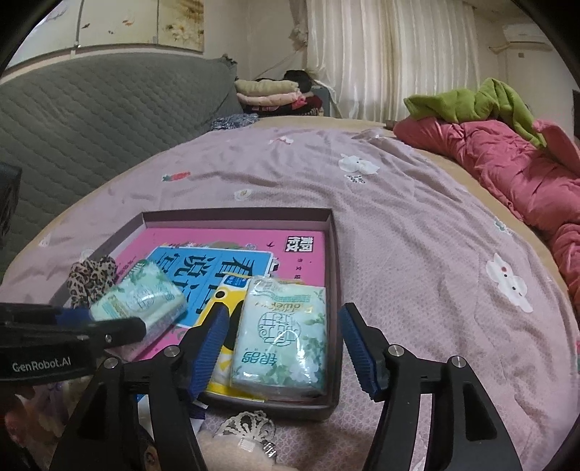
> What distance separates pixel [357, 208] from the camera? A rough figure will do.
About 305 millimetres.
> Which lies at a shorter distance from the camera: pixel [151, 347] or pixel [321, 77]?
Pixel [151, 347].
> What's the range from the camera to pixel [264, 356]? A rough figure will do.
About 109 millimetres.
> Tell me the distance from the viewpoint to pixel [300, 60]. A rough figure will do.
About 1902 millimetres.
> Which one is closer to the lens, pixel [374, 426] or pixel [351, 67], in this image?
Pixel [374, 426].
